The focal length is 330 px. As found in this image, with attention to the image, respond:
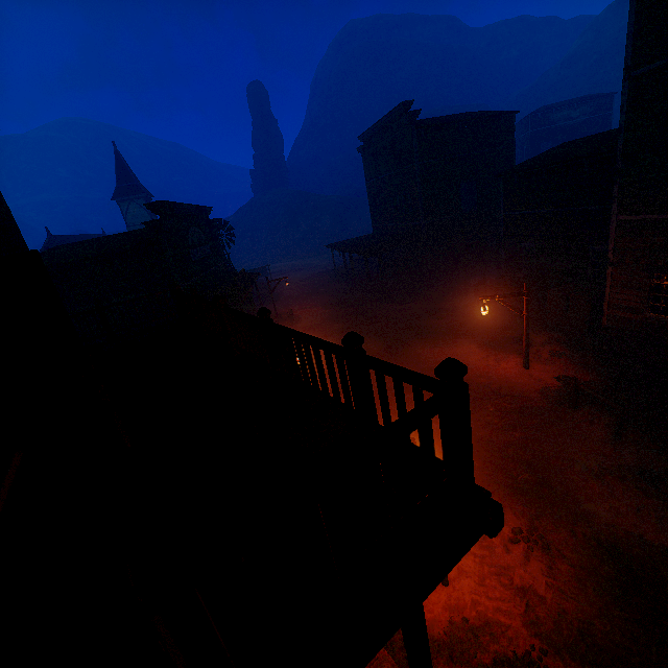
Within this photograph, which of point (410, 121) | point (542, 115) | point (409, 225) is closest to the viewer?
point (410, 121)

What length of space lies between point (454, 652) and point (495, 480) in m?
3.93

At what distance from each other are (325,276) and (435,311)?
2166cm

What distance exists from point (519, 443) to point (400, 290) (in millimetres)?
16674

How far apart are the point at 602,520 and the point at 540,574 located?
78.0 inches

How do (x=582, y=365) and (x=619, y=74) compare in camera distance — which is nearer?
(x=582, y=365)

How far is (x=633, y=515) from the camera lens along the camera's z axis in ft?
22.8

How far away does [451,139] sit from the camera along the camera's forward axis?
23.3m

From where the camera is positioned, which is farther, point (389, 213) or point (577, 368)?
point (389, 213)

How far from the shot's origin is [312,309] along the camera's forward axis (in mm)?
27156

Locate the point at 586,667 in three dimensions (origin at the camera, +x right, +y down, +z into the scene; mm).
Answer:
(3768, 4984, 4992)

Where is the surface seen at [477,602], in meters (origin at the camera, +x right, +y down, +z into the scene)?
(2.59, 4.86, 6.04)

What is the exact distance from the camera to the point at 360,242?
3072 cm

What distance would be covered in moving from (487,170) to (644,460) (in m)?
22.8

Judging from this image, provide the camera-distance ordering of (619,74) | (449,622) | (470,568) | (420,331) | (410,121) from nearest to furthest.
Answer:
1. (449,622)
2. (470,568)
3. (420,331)
4. (410,121)
5. (619,74)

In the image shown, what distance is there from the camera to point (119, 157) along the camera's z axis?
40.8 metres

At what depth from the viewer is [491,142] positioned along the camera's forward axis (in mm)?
24141

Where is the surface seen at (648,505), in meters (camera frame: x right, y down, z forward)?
(6.66, 3.63, 7.07)

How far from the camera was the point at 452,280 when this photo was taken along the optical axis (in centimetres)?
2398

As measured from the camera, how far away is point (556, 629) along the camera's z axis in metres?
5.46

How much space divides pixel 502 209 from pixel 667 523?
1720cm

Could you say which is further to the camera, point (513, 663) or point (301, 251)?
point (301, 251)

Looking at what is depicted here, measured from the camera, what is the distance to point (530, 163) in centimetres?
1730
